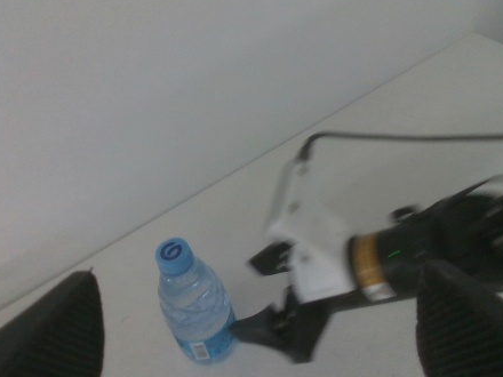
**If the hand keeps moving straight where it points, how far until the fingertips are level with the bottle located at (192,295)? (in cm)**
30.0 cm forward.

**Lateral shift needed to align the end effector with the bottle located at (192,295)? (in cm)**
Probably 4.9 cm left.

